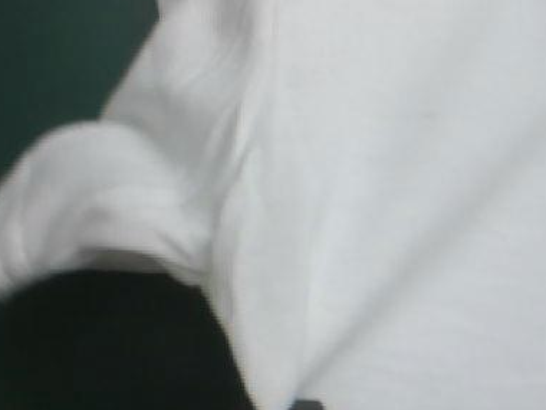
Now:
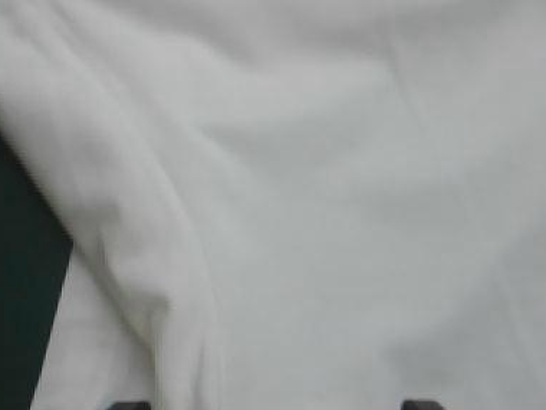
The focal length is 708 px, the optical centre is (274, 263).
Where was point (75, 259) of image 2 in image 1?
out of view
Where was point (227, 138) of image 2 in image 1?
out of view
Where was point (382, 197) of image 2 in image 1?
out of view
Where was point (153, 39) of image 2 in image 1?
out of view
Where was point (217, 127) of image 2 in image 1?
out of view
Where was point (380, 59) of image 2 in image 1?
out of view
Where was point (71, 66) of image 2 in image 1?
out of view
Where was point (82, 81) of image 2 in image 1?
out of view
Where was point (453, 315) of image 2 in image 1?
out of view
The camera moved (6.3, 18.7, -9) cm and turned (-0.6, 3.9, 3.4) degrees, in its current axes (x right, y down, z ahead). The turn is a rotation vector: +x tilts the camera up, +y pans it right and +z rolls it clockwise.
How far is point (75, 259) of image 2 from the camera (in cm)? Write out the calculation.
Match in image 1: out of view, so can't triangulate
Estimated depth: about 25.4 cm
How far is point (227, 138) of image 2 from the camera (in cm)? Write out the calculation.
Match in image 1: out of view, so can't triangulate
Estimated depth: about 27.4 cm
